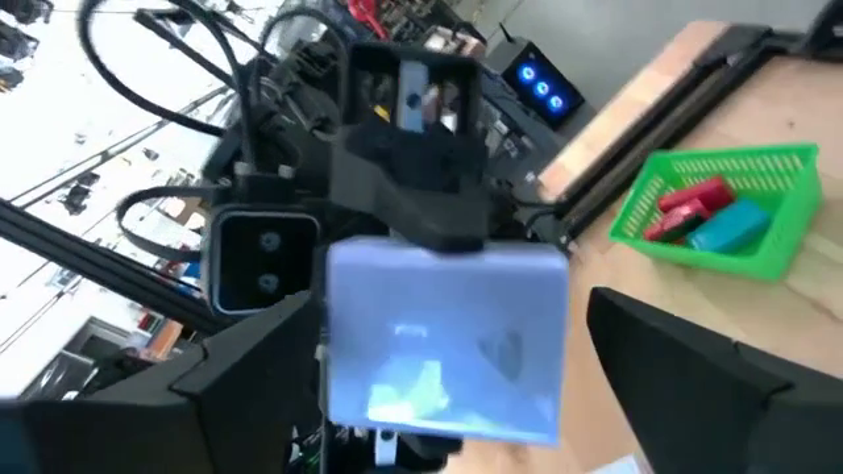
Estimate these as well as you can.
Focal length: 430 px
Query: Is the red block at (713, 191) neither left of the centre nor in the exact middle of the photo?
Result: Yes
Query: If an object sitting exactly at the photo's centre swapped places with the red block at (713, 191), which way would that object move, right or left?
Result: Right
